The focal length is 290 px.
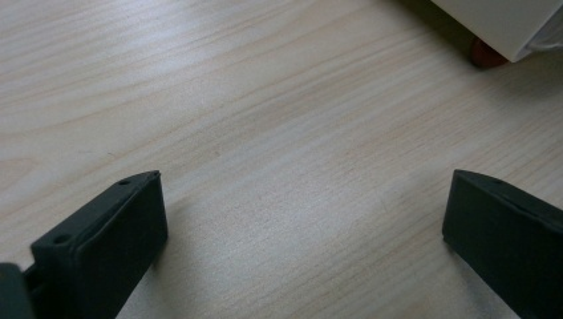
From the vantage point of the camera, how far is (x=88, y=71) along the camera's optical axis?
0.130 m

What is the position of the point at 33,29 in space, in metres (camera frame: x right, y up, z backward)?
(-0.123, 0.064, -0.142)

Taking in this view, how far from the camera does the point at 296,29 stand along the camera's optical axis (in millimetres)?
144

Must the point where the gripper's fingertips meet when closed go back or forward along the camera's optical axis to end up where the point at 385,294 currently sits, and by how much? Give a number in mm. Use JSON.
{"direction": "back", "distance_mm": 23}

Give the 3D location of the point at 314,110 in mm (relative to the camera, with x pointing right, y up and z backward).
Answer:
(14, 21, -122)

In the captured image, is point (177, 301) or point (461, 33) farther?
point (461, 33)

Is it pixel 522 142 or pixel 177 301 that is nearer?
pixel 177 301

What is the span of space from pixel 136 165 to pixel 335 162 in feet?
0.250

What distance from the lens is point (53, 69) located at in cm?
13.0

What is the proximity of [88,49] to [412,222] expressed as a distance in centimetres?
16.1

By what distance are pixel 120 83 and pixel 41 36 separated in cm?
5.4

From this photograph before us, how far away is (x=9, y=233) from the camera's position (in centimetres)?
9.7

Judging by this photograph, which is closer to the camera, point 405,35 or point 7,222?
point 7,222

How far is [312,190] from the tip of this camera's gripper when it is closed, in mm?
9

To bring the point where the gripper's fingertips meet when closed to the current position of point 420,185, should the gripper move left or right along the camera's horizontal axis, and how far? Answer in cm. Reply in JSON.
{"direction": "right", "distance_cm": 4.2}

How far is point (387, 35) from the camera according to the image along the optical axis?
0.469ft

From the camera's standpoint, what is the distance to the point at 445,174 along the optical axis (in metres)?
0.109

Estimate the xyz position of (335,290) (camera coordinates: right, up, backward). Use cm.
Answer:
(1.7, -4.1, -9.1)

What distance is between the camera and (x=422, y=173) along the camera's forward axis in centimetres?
10.9

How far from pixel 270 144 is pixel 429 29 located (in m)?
0.104

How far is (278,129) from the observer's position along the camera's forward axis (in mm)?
117

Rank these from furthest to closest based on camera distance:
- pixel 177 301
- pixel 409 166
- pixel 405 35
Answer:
pixel 405 35 > pixel 409 166 > pixel 177 301

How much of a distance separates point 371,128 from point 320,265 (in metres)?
0.058

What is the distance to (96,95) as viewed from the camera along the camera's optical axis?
0.124 meters

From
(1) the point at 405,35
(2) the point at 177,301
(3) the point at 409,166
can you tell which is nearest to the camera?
(2) the point at 177,301

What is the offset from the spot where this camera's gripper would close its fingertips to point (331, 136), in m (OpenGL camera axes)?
(0.010, 0.017, -0.003)

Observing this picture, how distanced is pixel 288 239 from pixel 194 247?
0.032m
